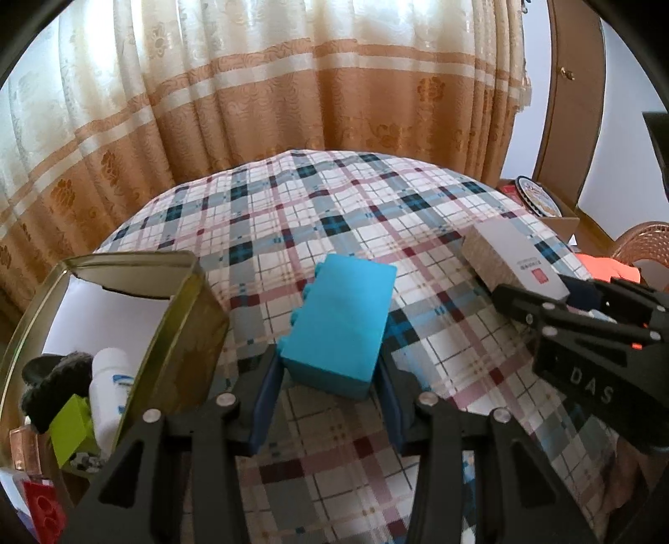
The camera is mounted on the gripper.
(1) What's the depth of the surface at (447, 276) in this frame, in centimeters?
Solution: 16.3 centimeters.
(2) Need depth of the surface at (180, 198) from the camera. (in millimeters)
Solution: 265 millimeters.
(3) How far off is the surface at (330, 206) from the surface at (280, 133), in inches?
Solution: 12.3 inches.
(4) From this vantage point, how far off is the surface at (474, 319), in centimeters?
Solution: 13.9 centimeters.
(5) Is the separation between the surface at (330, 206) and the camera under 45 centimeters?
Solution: Yes.
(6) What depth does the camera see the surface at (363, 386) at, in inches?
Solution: 3.8 inches.
